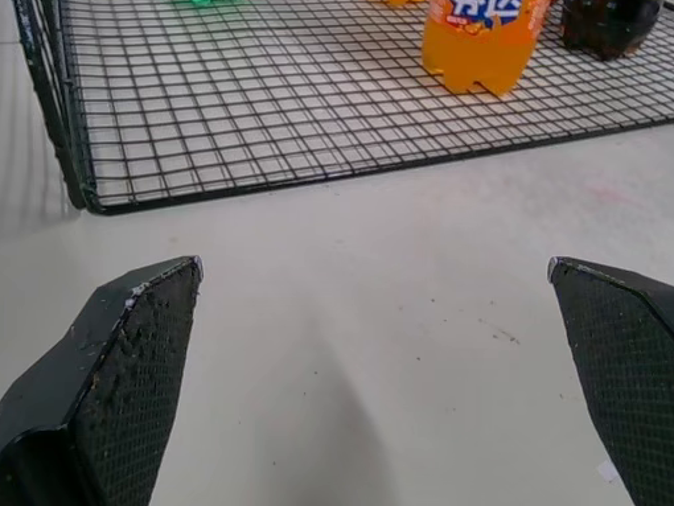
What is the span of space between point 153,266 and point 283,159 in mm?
142

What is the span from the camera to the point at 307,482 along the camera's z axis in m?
0.13

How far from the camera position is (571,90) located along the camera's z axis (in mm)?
312

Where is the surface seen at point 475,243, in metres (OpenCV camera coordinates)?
(0.053, -0.004, 0.201)

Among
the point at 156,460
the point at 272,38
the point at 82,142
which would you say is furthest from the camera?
the point at 272,38

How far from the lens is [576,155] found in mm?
259

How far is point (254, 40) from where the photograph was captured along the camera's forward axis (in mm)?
313

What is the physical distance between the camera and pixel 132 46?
28.8 cm

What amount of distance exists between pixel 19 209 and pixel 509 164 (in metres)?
0.21

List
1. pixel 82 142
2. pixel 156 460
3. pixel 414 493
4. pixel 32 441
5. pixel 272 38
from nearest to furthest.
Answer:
pixel 32 441 → pixel 156 460 → pixel 414 493 → pixel 82 142 → pixel 272 38

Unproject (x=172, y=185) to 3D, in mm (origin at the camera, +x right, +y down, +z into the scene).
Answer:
(-65, -27, 205)

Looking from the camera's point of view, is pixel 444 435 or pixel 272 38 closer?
pixel 444 435

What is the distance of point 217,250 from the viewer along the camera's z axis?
18.2 centimetres

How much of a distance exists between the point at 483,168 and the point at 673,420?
0.18 meters

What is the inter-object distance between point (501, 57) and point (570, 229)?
0.11 m

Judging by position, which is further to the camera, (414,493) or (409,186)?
(409,186)

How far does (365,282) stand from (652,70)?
294 mm

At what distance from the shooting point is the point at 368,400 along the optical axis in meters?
0.15

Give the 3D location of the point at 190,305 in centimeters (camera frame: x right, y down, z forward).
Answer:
(-2.8, 1.0, 9.8)

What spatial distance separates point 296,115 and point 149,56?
0.10m

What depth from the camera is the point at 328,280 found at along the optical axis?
0.18 meters

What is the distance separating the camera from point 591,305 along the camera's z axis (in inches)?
3.48
